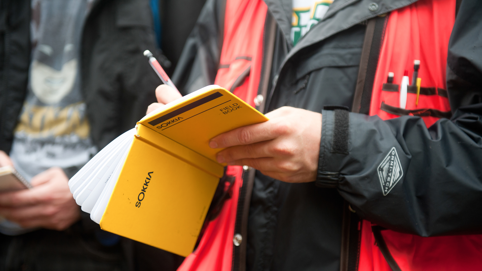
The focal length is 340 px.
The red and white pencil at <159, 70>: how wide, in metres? My estimate is 0.011 m.
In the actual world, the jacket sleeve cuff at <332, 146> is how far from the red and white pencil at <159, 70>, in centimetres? Straight line: 24.6 cm.
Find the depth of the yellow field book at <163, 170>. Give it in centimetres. Roughly 40.2 cm from the viewpoint.
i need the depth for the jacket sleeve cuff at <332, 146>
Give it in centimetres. About 41.2 cm.
